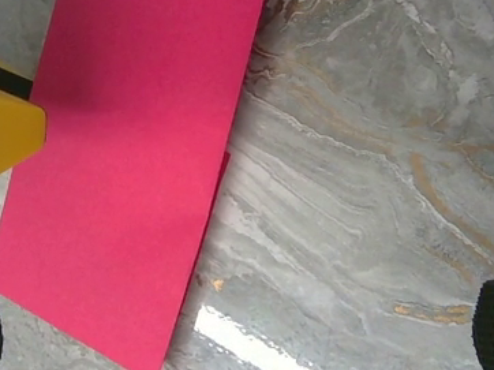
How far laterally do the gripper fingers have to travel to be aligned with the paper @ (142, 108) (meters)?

left: 0.035 m

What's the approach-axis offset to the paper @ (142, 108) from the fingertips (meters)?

approx. 0.121 m

